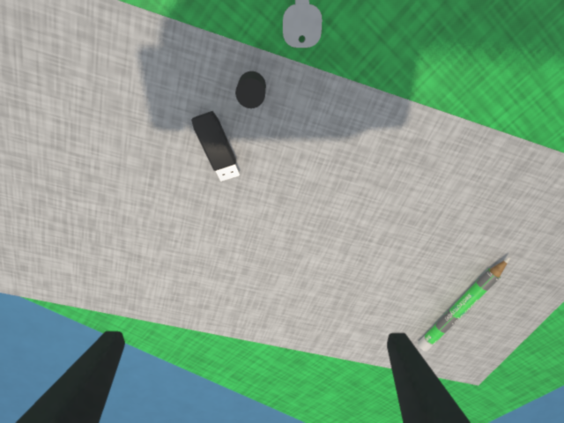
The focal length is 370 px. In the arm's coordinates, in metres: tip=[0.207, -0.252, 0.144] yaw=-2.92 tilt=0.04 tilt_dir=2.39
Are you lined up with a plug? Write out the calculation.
Plug: at (215, 144)
Going straight down, the gripper lands at: (264, 169)
Gap right in the picture: about -0.031 m
Gap up in the picture: about 0.021 m
Picture right, in the arm's axes = (cos(yaw), sin(yaw)) = (cos(-2.92), sin(-2.92)) = (-0.976, -0.220)
Picture up, in the arm's axes = (-sin(yaw), cos(yaw)) = (0.220, -0.976)
Move = gap right * picture right + gap up * picture up = -0.031 * (-0.976, -0.220) + 0.021 * (0.220, -0.976) = (0.035, -0.014) m
Target = tip + move = (0.207, -0.252) + (0.035, -0.014) = (0.242, -0.266) m
Distance to move = sqrt(0.035^2 + (-0.014)^2) = 0.038 m
Lined up (within 0.02 m)? 0.038 >= 0.02, so no
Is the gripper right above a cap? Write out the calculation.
Cap: at (250, 90)
Going straight down, the gripper lands at: (264, 169)
Gap right in the picture: about -0.006 m
Gap up in the picture: about 0.059 m
Picture right, in the arm's axes = (cos(yaw), sin(yaw)) = (cos(-2.92), sin(-2.92)) = (-0.976, -0.220)
Picture up, in the arm's axes = (-sin(yaw), cos(yaw)) = (0.220, -0.976)
Move = gap right * picture right + gap up * picture up = -0.006 * (-0.976, -0.220) + 0.059 * (0.220, -0.976) = (0.019, -0.056) m
Target = tip + move = (0.207, -0.252) + (0.019, -0.056) = (0.226, -0.308) m
Distance to move = sqrt(0.019^2 + (-0.056)^2) = 0.059 m
Lined up (within 0.02 m)? 0.059 >= 0.02, so no
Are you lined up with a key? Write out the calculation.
Key: at (301, 24)
Going straight down, the gripper lands at: (264, 169)
Gap right in the picture: about 0.023 m
Gap up in the picture: about 0.091 m
Picture right, in the arm's axes = (cos(yaw), sin(yaw)) = (cos(-2.92), sin(-2.92)) = (-0.976, -0.220)
Picture up, in the arm's axes = (-sin(yaw), cos(yaw)) = (0.220, -0.976)
Move = gap right * picture right + gap up * picture up = 0.023 * (-0.976, -0.220) + 0.091 * (0.220, -0.976) = (-0.002, -0.094) m
Target = tip + move = (0.207, -0.252) + (-0.002, -0.094) = (0.205, -0.346) m
Distance to move = sqrt((-0.002)^2 + (-0.094)^2) = 0.094 m
Lined up (within 0.02 m)? 0.094 >= 0.02, so no
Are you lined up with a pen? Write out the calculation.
Pen: at (463, 305)
Going straight down, the gripper lands at: (264, 169)
Gap right in the picture: about 0.169 m
Gap up in the picture: about -0.127 m
Picture right, in the arm's axes = (cos(yaw), sin(yaw)) = (cos(-2.92), sin(-2.92)) = (-0.976, -0.220)
Picture up, in the arm's axes = (-sin(yaw), cos(yaw)) = (0.220, -0.976)
Move = gap right * picture right + gap up * picture up = 0.169 * (-0.976, -0.220) + (-0.127) * (0.220, -0.976) = (-0.193, 0.087) m
Target = tip + move = (0.207, -0.252) + (-0.193, 0.087) = (0.014, -0.165) m
Distance to move = sqrt((-0.193)^2 + 0.087^2) = 0.212 m
Lined up (within 0.02 m)? 0.212 >= 0.02, so no
